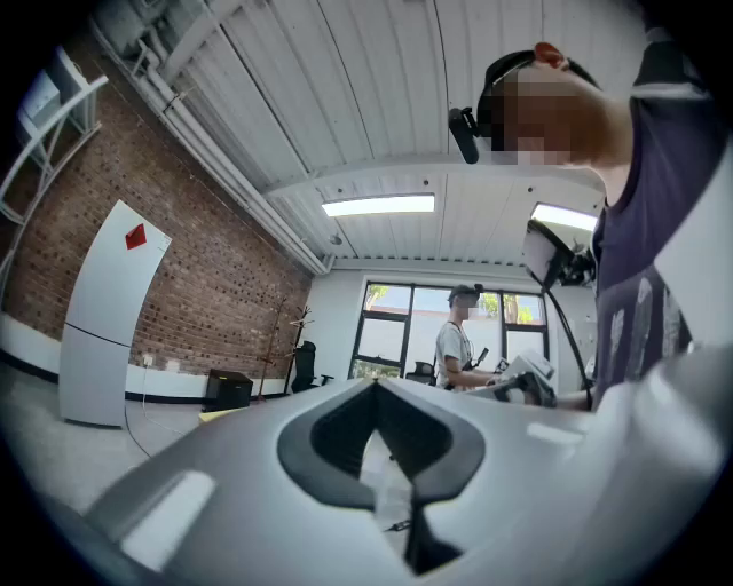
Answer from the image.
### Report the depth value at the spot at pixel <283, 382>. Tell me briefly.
The camera is separated from the spot at pixel <283, 382> by 2722 mm.

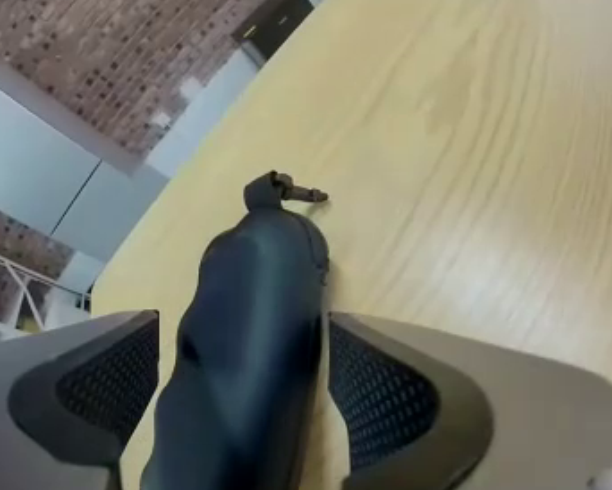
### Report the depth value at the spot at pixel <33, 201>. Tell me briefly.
The camera is separated from the spot at pixel <33, 201> by 846 mm.

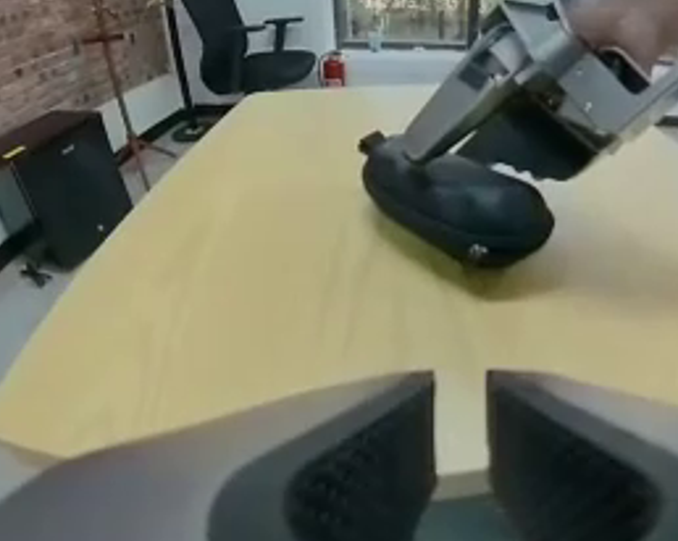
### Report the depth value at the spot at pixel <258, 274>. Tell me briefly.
The camera is separated from the spot at pixel <258, 274> by 272 mm.

